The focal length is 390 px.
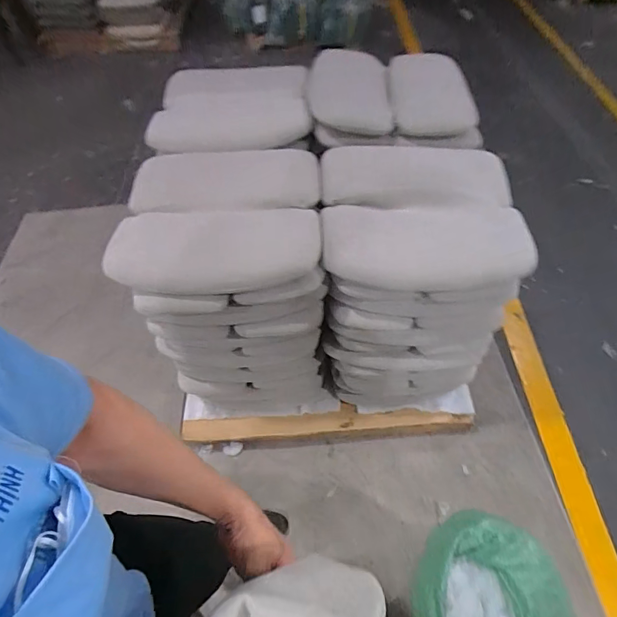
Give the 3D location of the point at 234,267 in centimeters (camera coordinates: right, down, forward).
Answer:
(-15.5, -8.5, 81.8)

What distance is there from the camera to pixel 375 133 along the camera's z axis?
1018 millimetres

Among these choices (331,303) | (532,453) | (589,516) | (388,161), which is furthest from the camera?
(532,453)

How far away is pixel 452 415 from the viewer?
1.31 metres

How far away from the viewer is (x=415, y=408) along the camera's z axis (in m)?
1.33

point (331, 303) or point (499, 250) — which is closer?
point (499, 250)

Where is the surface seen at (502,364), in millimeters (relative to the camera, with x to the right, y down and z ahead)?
(751, 218, 1510)

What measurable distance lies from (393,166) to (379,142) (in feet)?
0.25

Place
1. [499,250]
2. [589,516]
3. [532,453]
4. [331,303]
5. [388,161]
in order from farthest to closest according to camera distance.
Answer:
1. [532,453]
2. [589,516]
3. [388,161]
4. [331,303]
5. [499,250]

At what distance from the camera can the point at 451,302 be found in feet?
2.87

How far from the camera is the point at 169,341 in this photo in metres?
0.97

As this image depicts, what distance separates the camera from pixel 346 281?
842 millimetres

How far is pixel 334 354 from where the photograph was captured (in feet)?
3.49

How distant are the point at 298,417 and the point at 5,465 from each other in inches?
44.23

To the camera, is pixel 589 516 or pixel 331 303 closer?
pixel 331 303

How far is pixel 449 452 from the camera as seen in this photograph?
4.586ft

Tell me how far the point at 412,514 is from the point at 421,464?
16.7cm

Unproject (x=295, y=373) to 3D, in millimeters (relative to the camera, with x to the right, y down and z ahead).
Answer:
(-39, 186, 1125)

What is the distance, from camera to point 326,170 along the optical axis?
40.66 inches

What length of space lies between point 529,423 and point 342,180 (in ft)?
3.68

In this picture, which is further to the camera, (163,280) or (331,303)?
(331,303)

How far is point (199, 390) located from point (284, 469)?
0.43 metres

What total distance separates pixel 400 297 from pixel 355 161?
1.372 feet
